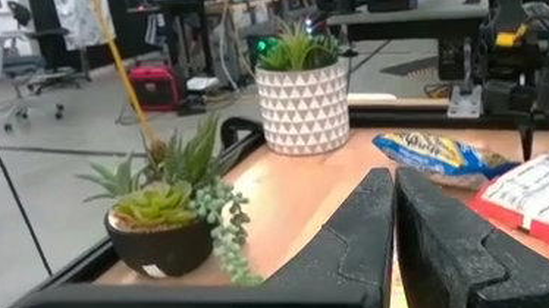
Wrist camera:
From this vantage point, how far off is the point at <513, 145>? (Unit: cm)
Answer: Depth: 62.2 cm.
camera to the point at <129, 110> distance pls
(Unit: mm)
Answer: 4664 mm from the camera.
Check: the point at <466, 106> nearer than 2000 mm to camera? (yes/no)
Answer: yes
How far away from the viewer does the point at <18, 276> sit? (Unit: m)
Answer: The point at <18, 276> sits about 2.202 m away.
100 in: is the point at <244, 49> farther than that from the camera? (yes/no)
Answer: yes
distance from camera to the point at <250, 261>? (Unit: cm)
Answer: Roughly 46.1 cm from the viewpoint.
